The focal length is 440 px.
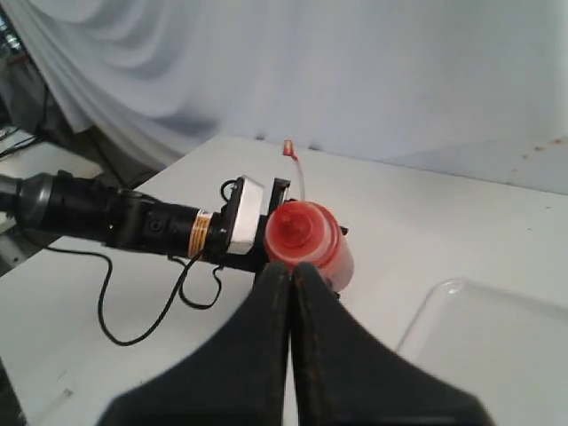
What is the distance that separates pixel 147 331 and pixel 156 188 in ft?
1.585

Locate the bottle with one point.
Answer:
(306, 234)

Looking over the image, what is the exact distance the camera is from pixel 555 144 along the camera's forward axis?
0.586m

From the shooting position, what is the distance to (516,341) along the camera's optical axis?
487 mm

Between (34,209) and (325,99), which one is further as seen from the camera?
(325,99)

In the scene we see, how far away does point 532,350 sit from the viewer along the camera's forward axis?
0.473 metres

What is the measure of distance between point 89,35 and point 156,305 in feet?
2.981

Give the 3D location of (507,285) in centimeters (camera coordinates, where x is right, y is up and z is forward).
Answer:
(27.9, -11.2, 55.0)

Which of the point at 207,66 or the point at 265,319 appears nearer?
the point at 265,319

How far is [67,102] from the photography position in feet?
5.404

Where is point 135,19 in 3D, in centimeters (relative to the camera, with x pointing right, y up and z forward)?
(-35.6, 42.2, 106.1)

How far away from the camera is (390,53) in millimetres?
670

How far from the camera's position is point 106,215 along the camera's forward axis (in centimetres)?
44.1

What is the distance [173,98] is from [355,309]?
836 millimetres

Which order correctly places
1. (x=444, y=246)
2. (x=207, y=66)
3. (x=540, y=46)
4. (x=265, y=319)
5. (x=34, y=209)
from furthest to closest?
(x=207, y=66) → (x=444, y=246) → (x=540, y=46) → (x=34, y=209) → (x=265, y=319)

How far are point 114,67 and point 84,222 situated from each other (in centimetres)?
93.1

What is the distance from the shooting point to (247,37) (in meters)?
0.869

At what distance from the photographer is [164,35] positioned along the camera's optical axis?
1.038 meters
